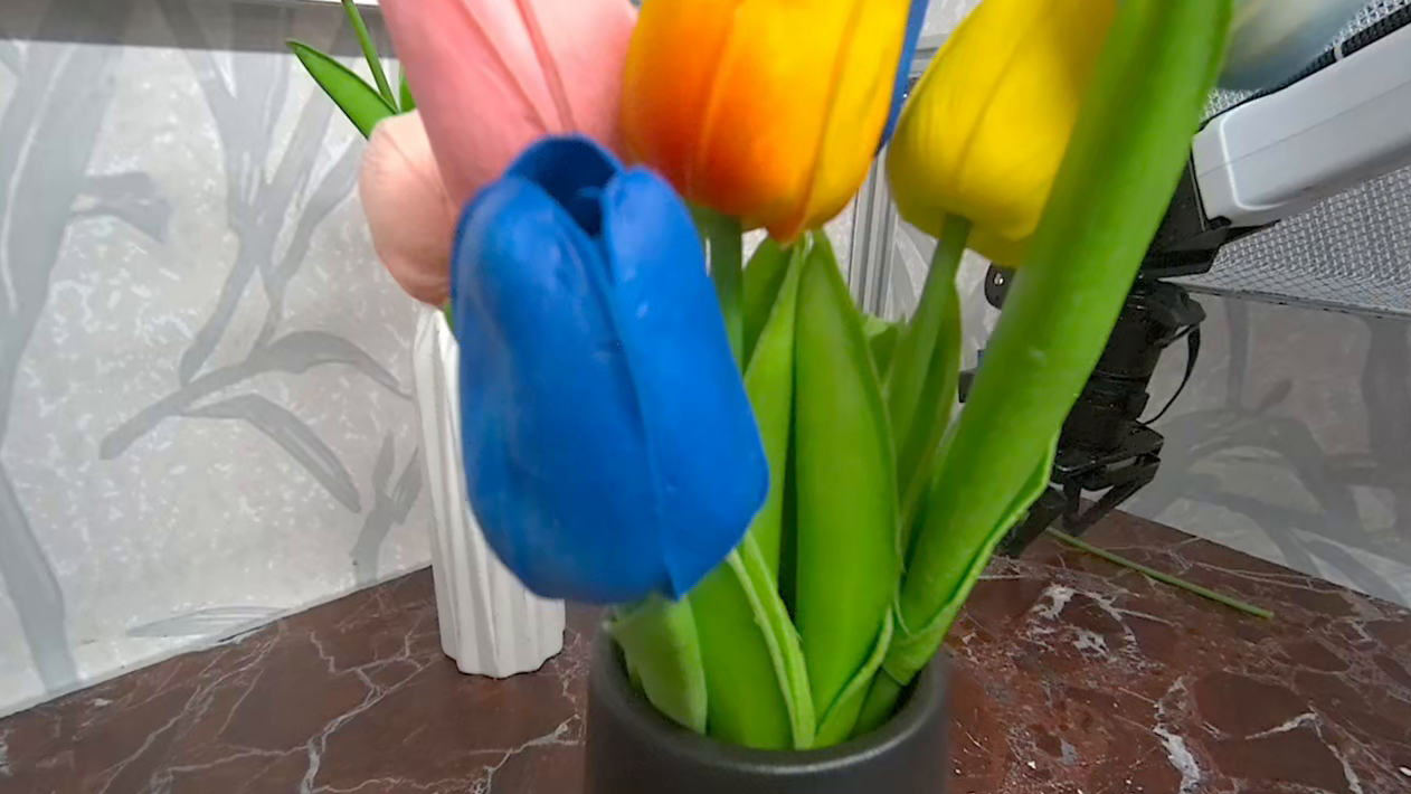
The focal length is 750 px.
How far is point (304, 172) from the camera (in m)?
0.514
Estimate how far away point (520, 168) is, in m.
0.071
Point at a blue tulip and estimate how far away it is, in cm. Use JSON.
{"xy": [617, 475], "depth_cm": 7.0}
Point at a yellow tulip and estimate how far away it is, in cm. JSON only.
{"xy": [997, 98], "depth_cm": 11.6}
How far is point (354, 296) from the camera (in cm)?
55.8
